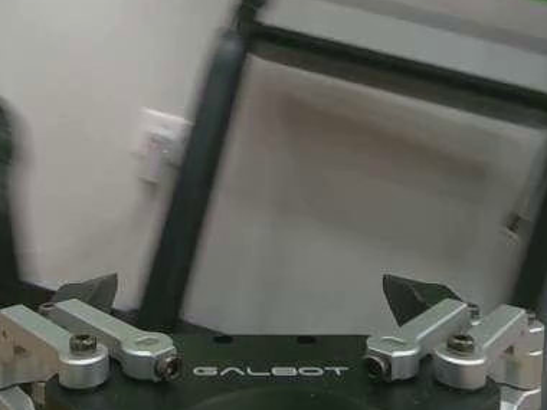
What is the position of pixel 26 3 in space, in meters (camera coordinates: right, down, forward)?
(-0.444, -0.362, 0.953)

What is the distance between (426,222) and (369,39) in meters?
0.333

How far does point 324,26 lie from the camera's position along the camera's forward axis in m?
0.962

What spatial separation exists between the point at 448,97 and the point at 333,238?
342mm

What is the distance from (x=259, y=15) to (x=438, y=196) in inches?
17.46

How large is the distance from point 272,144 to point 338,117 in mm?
124

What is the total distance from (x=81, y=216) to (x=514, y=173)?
769 mm

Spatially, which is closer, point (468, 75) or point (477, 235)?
point (468, 75)

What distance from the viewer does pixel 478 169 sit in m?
1.002

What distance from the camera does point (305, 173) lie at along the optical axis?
100.5 cm

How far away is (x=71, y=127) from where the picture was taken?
99.1 cm

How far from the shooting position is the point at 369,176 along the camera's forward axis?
100.4 centimetres

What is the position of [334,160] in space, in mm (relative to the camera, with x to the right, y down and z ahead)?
(105, -79, 1000)

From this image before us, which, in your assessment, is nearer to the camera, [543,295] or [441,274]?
[543,295]

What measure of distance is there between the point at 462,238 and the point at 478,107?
290 mm

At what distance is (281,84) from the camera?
98.0cm

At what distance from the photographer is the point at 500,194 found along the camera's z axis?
1.009m

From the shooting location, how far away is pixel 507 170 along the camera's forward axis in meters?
1.002

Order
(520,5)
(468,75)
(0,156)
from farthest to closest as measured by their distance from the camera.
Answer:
(520,5) > (468,75) > (0,156)

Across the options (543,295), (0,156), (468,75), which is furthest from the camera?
(543,295)

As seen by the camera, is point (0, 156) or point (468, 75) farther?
point (468, 75)

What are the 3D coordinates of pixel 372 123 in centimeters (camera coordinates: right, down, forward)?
(16.9, -14.3, 98.8)

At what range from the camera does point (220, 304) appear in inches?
40.92
